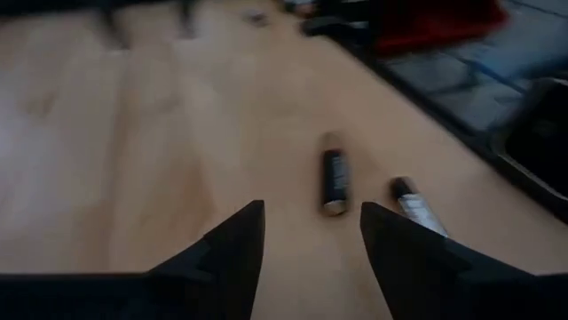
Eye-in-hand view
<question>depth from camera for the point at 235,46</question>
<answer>about 10.9 in</answer>
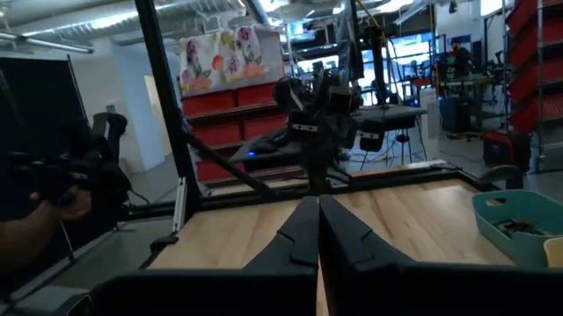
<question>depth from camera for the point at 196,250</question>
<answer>about 23.3 in</answer>
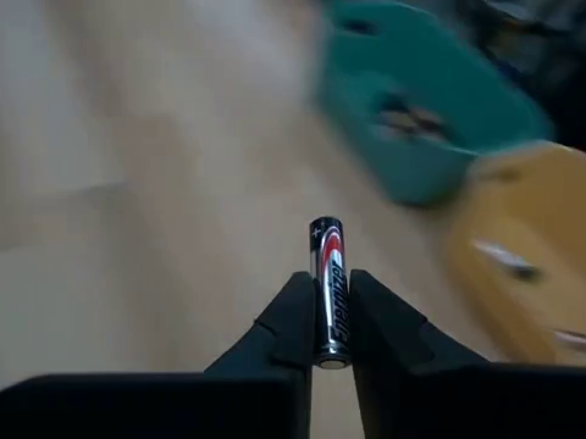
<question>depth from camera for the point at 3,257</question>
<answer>about 6.7 in</answer>
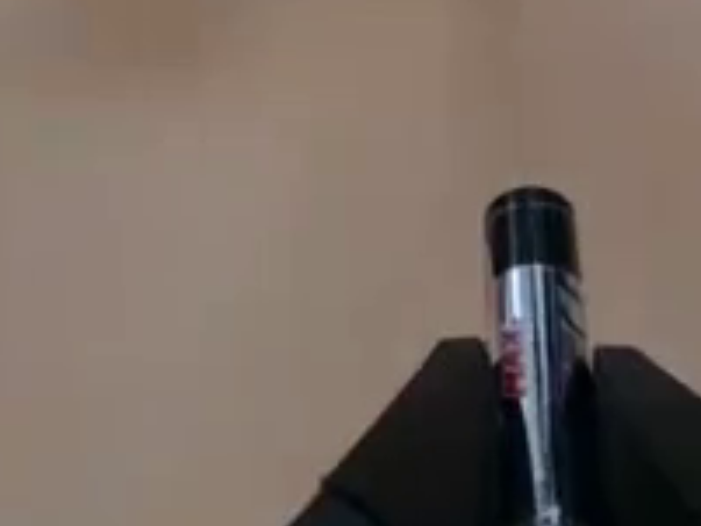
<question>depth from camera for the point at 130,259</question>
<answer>about 7.3 in</answer>
